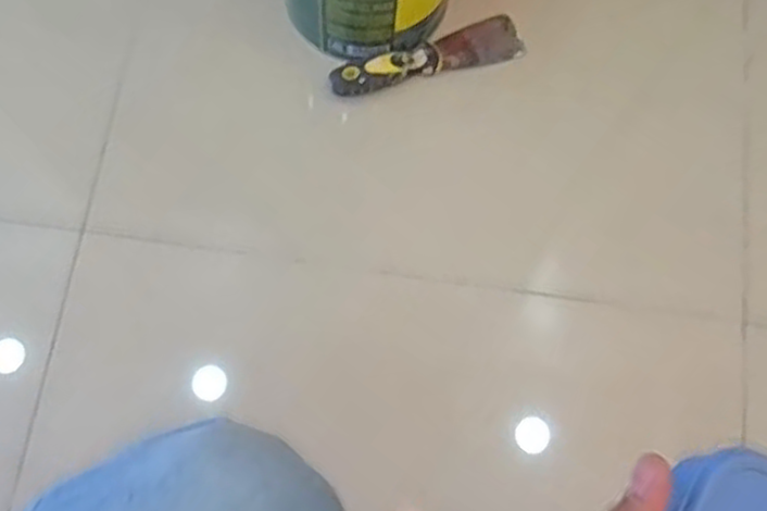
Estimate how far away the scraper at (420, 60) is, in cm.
79.7
